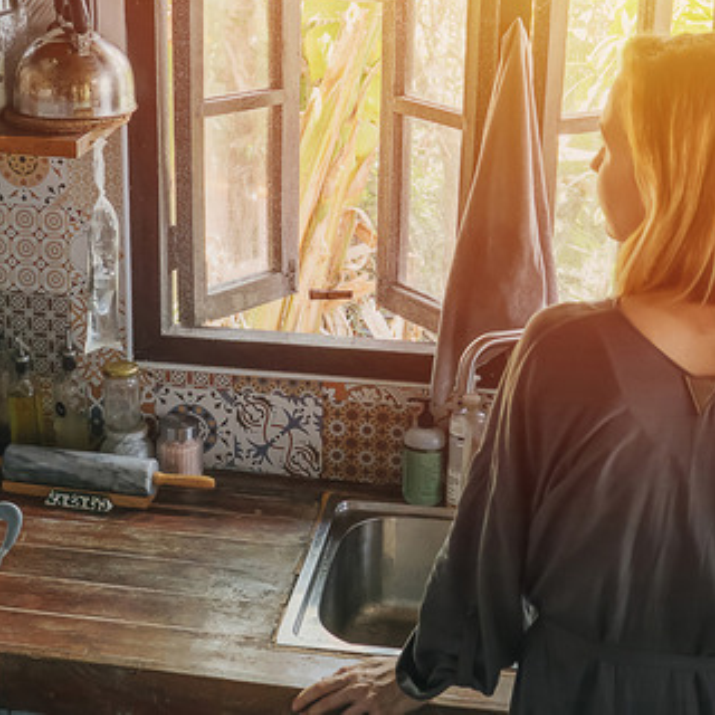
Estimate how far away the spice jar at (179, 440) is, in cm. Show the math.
Endpoints: (178, 412), (178, 475)
Actual span ≈ 11.1 cm
Span in the image = 475 − 412 = 63 px
Focal length ≈ 1320 px
Distance = focal length × actual span / span in the image = 1320 × 11.1 / 63 = 232.6 cm
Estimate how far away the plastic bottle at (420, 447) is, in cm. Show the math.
Endpoints: (425, 401), (419, 506)
Actual span ≈ 18.0 cm
Span in the image = √((425 − 419)² + (506 − 401)²) = 105 px
Distance = focal length × actual span / span in the image = 1320 × 18.0 / 105 = 226.3 cm
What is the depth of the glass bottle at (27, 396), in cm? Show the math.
Endpoints: (20, 347), (27, 444)
Actual span ≈ 17.3 cm
Span in the image = √((27 − 20)² + (444 − 347)²) = 97 px
Distance = focal length × actual span / span in the image = 1320 × 17.3 / 97 = 235.4 cm
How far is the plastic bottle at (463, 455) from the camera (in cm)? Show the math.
Endpoints: (473, 393), (448, 506)
Actual span ≈ 19.6 cm
Span in the image = √((473 − 448)² + (506 − 393)²) = 116 px
Distance = focal length × actual span / span in the image = 1320 × 19.6 / 116 = 223.0 cm
